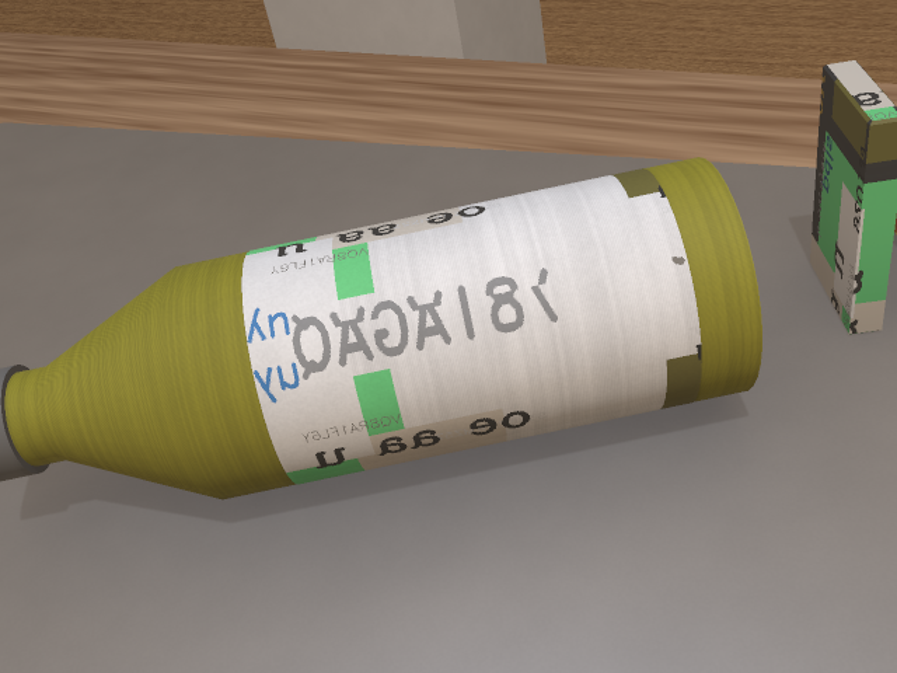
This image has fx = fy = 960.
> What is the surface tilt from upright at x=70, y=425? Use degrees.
21°
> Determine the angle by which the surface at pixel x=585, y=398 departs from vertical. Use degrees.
10°
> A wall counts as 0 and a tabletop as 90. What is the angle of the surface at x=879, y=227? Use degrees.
0°
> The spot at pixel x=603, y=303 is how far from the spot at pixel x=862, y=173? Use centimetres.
8.1cm
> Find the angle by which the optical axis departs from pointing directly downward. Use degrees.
53°
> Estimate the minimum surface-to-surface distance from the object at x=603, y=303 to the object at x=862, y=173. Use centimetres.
3.9cm
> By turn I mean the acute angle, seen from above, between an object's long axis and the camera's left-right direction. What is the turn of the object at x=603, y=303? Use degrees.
7°
